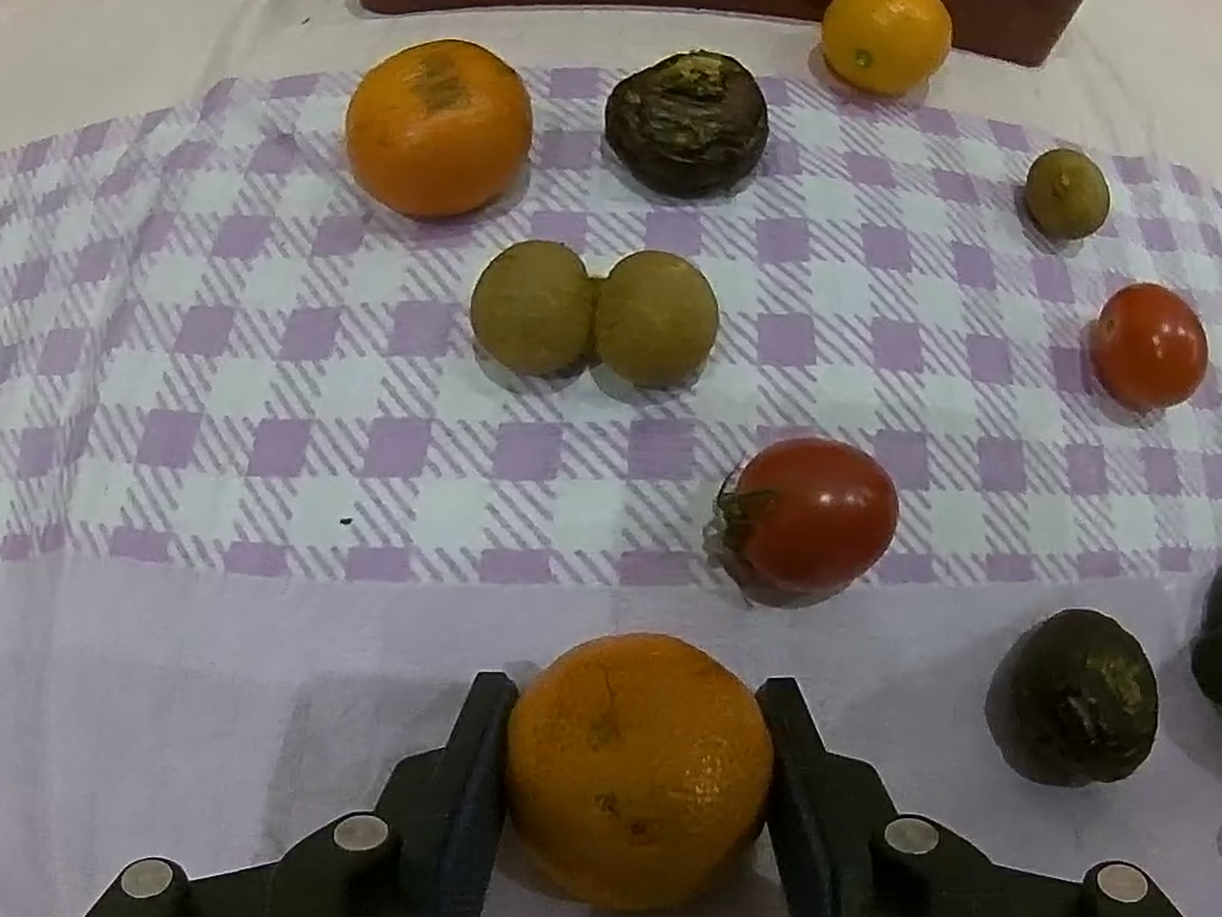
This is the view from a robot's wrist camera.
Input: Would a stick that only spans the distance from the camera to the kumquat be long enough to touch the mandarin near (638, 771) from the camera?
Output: yes
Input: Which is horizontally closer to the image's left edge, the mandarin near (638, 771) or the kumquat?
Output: the mandarin
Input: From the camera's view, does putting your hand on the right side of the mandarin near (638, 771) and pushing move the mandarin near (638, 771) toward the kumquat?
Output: no
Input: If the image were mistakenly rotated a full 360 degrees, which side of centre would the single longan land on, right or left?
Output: right
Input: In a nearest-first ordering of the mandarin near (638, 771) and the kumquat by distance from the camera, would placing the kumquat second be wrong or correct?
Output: correct
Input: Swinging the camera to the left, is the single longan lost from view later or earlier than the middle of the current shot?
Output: earlier
